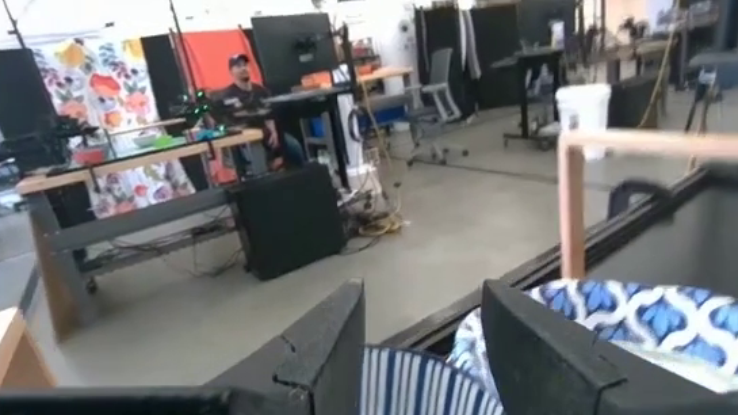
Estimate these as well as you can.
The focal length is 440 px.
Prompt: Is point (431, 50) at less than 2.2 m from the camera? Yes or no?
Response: No.

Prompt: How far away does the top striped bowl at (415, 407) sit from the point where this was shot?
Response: 0.20 m.

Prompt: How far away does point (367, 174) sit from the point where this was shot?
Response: 3.57 m.

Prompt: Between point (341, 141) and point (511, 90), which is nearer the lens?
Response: Point (341, 141).

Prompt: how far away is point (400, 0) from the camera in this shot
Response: 4.88 m.

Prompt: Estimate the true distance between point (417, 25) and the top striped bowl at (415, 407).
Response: 5.15 m.

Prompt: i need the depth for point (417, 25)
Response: 4.87 m.

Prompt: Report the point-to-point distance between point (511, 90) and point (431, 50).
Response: 1.01 m.

